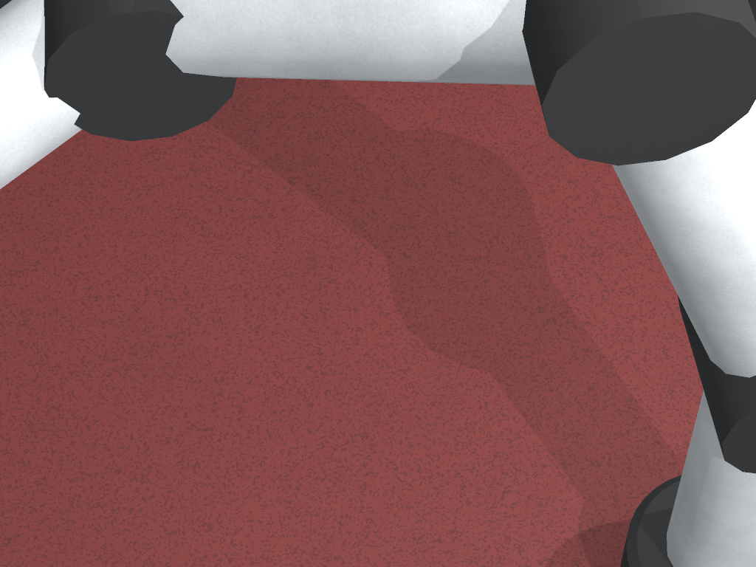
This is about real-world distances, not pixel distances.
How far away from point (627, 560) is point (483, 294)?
16.5cm

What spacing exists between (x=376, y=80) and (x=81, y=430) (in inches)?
14.26

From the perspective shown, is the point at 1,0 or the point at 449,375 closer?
the point at 449,375

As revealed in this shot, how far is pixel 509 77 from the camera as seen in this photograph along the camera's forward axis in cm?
50.6

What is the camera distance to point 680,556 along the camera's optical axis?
76.0 cm

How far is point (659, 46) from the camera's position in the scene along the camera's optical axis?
0.463 meters

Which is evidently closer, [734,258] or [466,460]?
[734,258]

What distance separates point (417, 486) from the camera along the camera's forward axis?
0.835 m

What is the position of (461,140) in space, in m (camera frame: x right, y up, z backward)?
(0.042, 0.072, -0.946)

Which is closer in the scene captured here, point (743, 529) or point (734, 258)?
point (734, 258)

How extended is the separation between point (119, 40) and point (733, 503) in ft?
0.983

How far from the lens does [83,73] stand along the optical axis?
0.560m

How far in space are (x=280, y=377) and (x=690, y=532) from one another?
217mm

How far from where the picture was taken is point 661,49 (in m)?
0.465

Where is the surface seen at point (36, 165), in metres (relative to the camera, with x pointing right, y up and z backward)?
(-0.170, 0.059, -0.939)

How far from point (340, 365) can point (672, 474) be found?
0.159m

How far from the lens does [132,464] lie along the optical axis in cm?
84.2

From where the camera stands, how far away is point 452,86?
967 millimetres

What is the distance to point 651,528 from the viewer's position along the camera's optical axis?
2.569 feet

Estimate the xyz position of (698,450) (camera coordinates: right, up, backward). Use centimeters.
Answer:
(11.9, -6.2, -70.1)

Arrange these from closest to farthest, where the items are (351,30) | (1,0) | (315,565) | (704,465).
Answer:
(351,30) < (704,465) < (315,565) < (1,0)

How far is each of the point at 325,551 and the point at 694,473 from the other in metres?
0.181

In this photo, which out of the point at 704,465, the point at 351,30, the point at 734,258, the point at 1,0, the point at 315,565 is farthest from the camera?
the point at 1,0
